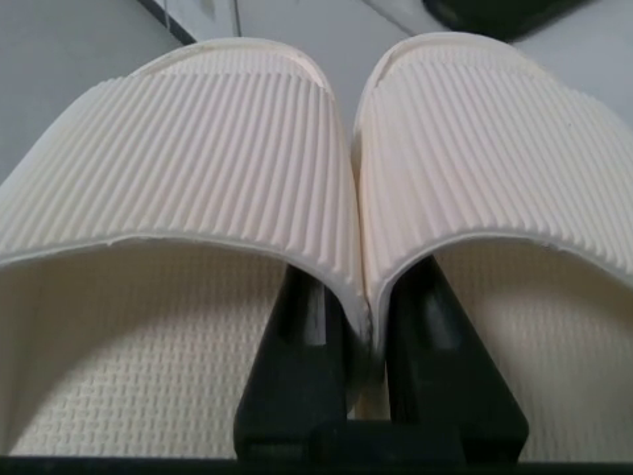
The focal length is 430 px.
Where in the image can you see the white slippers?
[223, 172]

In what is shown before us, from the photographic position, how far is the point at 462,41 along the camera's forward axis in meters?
0.173

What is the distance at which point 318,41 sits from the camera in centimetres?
62.1

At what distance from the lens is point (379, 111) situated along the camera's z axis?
130 mm

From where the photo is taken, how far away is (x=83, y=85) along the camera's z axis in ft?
4.109

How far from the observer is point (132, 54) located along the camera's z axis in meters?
1.265
